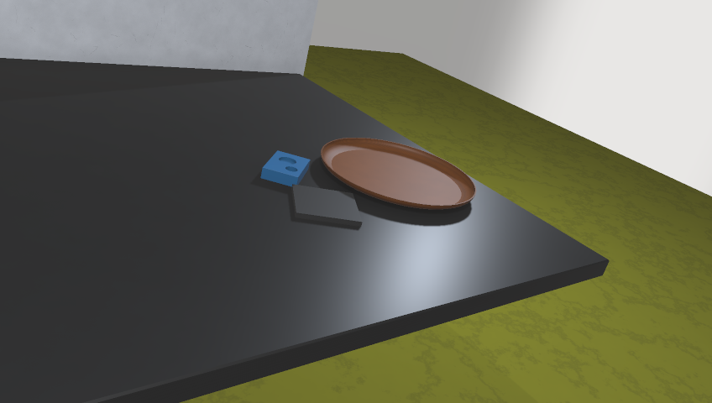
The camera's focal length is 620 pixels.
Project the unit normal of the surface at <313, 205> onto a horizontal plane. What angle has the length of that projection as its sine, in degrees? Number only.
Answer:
0
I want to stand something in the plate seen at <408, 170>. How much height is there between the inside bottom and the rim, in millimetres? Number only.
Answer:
15
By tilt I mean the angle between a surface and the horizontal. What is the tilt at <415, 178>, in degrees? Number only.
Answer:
0
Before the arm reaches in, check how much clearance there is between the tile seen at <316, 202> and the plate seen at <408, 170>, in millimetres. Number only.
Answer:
9
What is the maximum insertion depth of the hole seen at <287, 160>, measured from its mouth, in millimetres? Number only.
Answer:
5
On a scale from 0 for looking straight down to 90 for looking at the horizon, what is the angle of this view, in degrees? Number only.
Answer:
66
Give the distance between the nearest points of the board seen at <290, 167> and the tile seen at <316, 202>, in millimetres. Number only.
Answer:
5
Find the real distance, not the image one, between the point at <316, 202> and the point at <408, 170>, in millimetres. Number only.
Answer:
259
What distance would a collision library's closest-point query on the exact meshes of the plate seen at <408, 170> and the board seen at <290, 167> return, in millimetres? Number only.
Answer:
20
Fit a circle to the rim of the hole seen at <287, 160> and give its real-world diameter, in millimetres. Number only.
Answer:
27
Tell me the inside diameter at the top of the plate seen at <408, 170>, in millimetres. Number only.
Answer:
259
